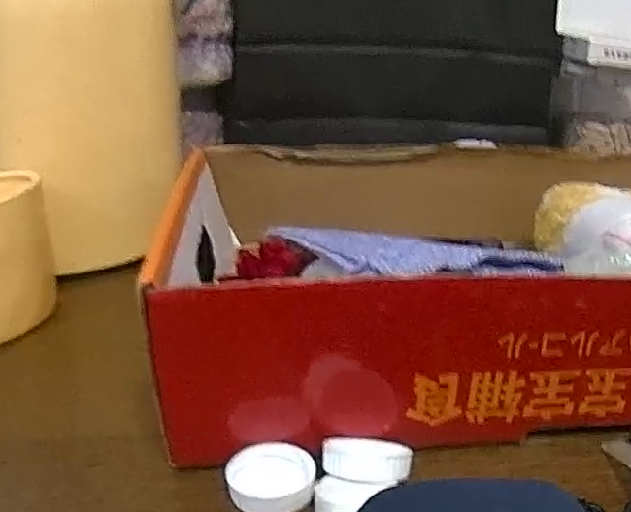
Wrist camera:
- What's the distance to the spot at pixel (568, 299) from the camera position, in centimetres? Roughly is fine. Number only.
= 23
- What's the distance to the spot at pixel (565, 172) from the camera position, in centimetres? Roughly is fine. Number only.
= 45
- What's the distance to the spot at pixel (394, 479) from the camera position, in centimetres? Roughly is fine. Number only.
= 22
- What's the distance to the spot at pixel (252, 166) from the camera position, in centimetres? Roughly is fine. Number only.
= 44
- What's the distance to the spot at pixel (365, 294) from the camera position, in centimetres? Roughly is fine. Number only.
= 23
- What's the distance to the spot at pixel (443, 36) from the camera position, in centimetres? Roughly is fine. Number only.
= 56
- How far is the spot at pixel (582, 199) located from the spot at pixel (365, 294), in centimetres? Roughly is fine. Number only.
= 20
